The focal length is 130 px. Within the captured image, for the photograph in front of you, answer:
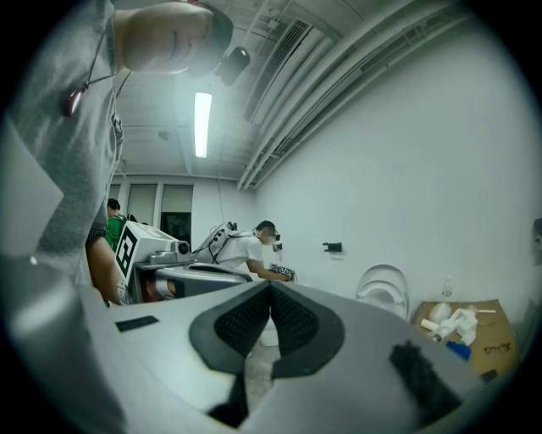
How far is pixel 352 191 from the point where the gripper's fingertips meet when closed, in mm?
1221

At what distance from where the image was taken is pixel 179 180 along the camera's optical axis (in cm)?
255.8

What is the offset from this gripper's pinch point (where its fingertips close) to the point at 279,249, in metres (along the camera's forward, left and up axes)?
(2.008, -0.131, -0.481)

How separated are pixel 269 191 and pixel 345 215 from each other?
166.0 centimetres

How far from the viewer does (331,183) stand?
1240 millimetres

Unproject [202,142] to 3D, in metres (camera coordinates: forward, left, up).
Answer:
(1.528, 0.973, 1.062)

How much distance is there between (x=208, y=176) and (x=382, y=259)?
10.722 ft

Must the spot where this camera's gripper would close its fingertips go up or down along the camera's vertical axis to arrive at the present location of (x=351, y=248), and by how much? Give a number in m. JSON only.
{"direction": "down", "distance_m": 0.226}

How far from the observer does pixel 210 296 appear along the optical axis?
7.5 cm

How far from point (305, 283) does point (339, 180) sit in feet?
4.291

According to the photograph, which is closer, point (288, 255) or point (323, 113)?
point (323, 113)

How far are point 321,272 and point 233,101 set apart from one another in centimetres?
233.1

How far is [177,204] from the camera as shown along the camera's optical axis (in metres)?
2.504

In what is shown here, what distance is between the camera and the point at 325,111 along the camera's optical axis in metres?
1.126

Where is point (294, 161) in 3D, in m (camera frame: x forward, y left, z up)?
(1.812, -0.339, 0.849)

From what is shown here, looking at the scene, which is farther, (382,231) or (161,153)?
(161,153)

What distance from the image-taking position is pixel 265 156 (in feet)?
6.293

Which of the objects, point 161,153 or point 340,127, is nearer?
point 340,127

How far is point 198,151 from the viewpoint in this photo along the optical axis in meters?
1.679

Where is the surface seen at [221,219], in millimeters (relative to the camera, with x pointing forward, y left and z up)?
(2785, 1138, -46)

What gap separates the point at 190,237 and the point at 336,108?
3212 mm

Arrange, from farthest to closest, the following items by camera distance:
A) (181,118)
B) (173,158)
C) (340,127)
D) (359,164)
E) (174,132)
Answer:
1. (173,158)
2. (174,132)
3. (181,118)
4. (340,127)
5. (359,164)

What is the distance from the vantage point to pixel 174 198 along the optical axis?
249.2 centimetres

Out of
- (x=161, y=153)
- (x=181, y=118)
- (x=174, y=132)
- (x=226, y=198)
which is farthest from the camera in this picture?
(x=226, y=198)

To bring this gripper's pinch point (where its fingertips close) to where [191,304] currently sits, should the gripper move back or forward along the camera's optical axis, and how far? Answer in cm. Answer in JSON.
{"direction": "back", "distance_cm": 4.7}

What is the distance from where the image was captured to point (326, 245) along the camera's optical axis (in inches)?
47.85

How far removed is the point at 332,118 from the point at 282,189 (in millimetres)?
1253
